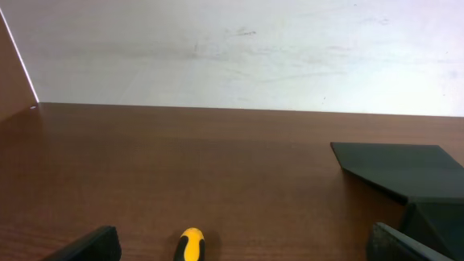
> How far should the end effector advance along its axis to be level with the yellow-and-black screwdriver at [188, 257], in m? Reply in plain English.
Looking down the gripper's axis, the fingertips are behind the yellow-and-black screwdriver at [188, 257] by 0.103 meters.
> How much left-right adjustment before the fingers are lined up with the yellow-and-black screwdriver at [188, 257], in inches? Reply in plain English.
The left-right offset of the yellow-and-black screwdriver at [188, 257] with respect to the end effector is 2.1 inches left.
